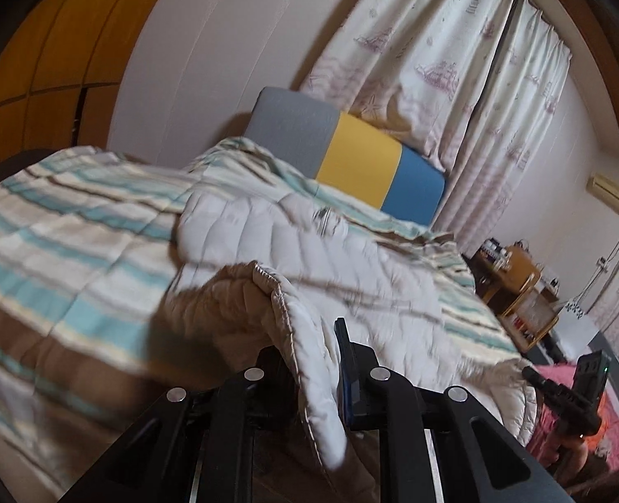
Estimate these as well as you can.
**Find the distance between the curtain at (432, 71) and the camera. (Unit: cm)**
approximately 98.9 cm

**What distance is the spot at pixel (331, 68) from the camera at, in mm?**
approximately 1072 mm

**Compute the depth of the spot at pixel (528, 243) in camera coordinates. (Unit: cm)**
approximately 190.2 cm

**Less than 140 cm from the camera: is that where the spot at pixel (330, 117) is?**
yes

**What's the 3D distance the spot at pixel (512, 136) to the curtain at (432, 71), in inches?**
approximately 29.0 in

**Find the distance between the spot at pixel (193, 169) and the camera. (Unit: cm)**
approximately 70.3 cm

